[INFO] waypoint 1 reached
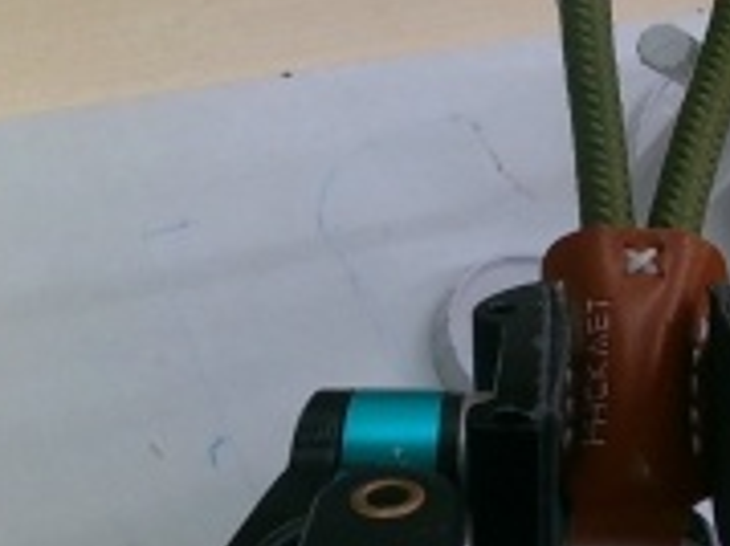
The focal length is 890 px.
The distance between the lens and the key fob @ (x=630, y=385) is 9.3 cm.
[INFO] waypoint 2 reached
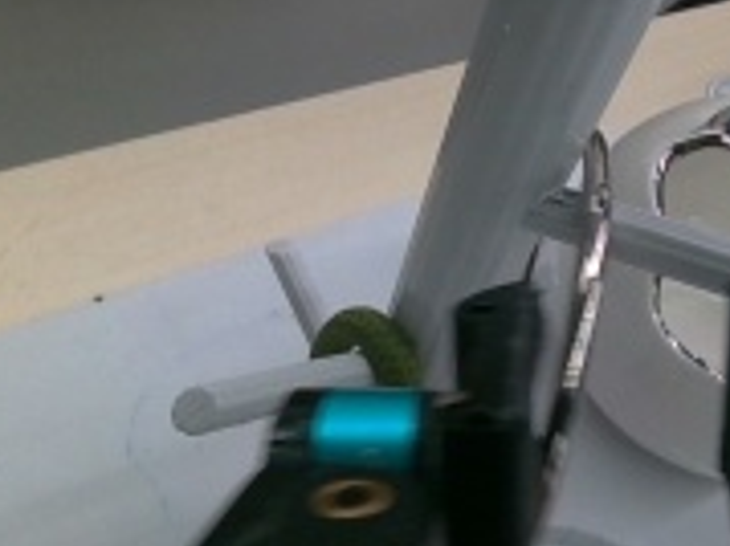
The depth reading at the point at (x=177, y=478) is 29.7 cm.
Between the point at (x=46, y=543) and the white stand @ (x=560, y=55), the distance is 23.3 cm.
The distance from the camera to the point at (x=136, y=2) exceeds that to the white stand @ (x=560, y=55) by 124.4 cm.
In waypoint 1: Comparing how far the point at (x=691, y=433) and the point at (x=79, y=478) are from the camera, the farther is the point at (x=79, y=478).
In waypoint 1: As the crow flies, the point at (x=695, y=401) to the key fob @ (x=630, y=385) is 0.9 cm.
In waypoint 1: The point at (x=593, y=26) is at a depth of 11.0 cm.
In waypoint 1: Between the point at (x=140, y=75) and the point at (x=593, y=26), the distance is 24.0 cm.
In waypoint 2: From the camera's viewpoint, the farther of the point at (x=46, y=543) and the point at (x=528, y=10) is the point at (x=46, y=543).
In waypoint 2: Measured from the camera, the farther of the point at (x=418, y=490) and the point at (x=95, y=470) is the point at (x=95, y=470).
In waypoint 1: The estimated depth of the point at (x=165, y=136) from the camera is 29.2 cm.
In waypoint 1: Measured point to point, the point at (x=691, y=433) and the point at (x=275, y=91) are 23.9 cm apart.
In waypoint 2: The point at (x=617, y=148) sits 28.2 cm from the camera.
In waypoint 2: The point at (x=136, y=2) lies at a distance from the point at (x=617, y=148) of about 119.0 cm.
